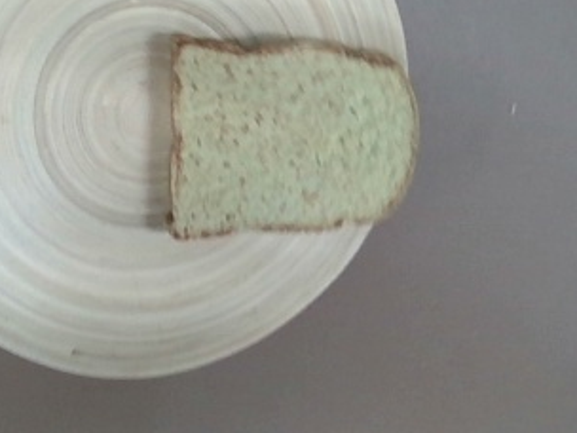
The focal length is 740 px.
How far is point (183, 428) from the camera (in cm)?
52.4
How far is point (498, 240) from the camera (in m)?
0.562
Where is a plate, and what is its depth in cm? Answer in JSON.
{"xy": [12, 130], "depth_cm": 39.9}
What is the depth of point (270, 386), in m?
0.537
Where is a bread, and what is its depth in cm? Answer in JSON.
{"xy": [291, 137], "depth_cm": 42.5}
